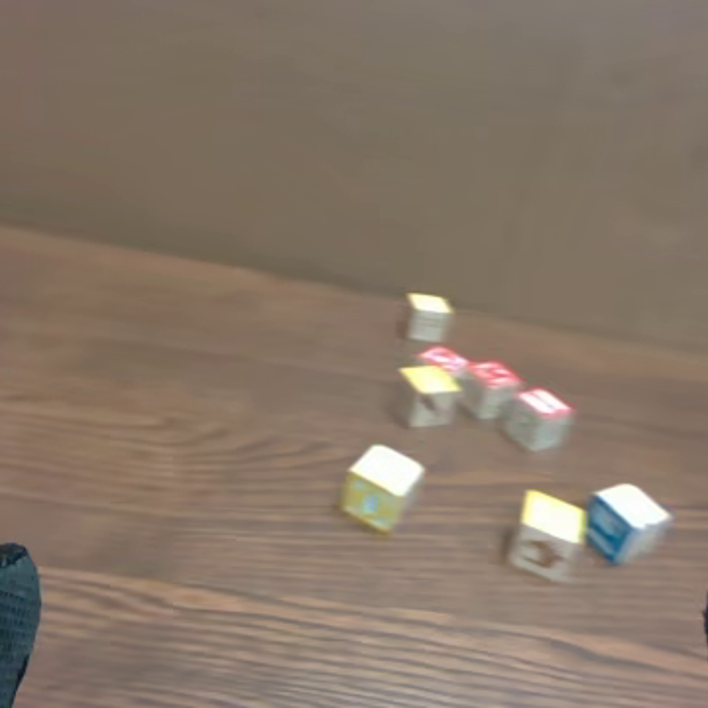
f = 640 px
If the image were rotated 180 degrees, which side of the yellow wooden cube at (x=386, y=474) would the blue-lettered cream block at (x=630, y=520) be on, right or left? left
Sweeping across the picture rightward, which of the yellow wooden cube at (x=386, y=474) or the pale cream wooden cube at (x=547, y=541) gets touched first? the yellow wooden cube
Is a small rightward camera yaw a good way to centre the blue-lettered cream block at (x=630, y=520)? yes
